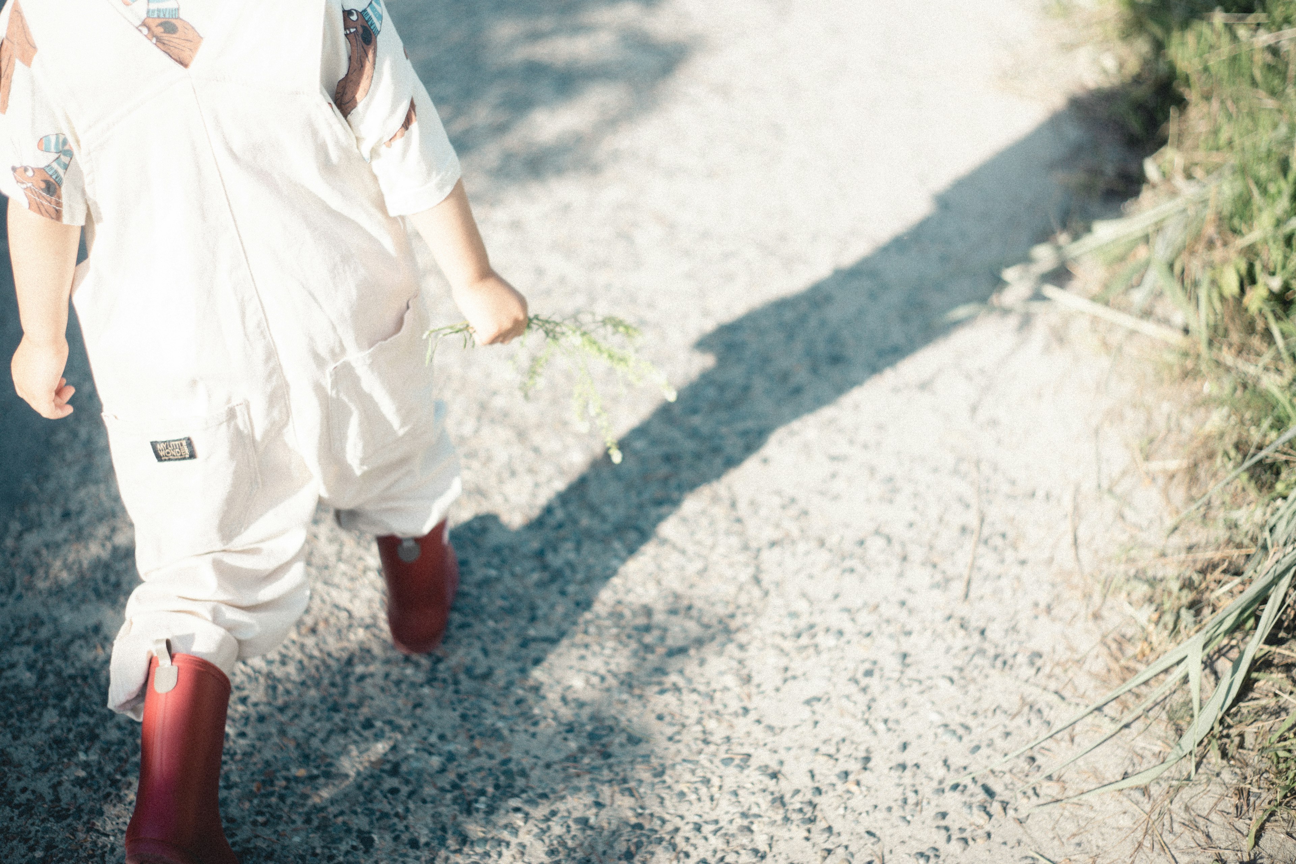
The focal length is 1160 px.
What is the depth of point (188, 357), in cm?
86.1
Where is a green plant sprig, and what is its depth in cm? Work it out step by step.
Location: (579, 354)
Endpoints: (429, 330), (673, 390)
Size in the image = √((673 − 429)² + (390 − 330)²) = 251 px
True size ≈ 22.4 cm
Depth = focal length × true size / size in the image = 1160 × 22.4 / 251 = 103.5 cm
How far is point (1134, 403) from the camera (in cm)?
144.4
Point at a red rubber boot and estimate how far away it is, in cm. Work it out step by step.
Location: (419, 587)
Endpoints: (416, 653), (421, 536)
Size in the image = √((421 − 416)² + (653 − 536)²) = 117 px
True size ≈ 11.7 cm
Depth = focal length × true size / size in the image = 1160 × 11.7 / 117 = 116.0 cm
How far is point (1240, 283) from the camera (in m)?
1.44
